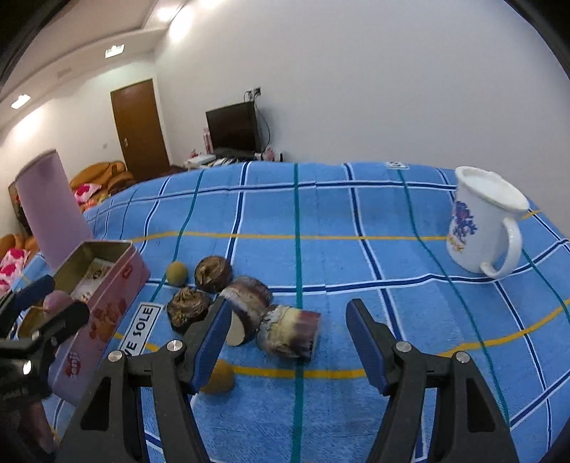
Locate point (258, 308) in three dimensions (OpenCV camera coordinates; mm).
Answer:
(-22, 46, 155)

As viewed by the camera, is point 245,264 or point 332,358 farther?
point 245,264

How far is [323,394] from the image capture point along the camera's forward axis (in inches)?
4.69

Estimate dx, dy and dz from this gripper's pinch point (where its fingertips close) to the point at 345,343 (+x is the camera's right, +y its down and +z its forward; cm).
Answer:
(4.1, 3.6, 1.7)

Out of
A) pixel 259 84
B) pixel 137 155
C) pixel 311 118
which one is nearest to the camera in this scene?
pixel 311 118

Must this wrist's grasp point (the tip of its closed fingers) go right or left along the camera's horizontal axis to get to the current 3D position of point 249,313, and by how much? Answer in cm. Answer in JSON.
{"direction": "left", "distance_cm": 2.8}

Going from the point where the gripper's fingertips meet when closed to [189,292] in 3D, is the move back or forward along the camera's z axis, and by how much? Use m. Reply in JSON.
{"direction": "forward", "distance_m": 0.039}

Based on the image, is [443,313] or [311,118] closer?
[443,313]

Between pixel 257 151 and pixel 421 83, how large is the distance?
1292mm

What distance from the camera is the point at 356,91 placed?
96.0cm

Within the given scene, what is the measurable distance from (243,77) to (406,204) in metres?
1.89

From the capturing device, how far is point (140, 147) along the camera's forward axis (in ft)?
10.15

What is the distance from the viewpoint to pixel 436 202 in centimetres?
25.0

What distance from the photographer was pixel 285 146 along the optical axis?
156.0cm

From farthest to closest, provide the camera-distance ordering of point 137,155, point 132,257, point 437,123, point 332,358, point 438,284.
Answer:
point 137,155 → point 437,123 → point 132,257 → point 438,284 → point 332,358

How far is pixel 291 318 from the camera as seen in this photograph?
0.14 meters

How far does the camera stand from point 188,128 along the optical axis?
2.54 metres

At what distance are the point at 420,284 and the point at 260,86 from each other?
5.902 ft

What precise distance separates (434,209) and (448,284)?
0.13 meters

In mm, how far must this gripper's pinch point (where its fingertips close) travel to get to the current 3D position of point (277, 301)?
61

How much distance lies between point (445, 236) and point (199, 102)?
110.57 inches

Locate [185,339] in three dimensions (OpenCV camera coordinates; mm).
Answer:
(-42, 39, 78)

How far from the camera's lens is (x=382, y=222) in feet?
0.85

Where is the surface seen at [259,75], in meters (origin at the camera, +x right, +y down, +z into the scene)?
(-0.223, -1.335, 1.324)

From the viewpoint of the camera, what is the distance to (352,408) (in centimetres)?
10.7

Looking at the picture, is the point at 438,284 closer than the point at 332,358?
No

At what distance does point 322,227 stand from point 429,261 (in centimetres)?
13.4
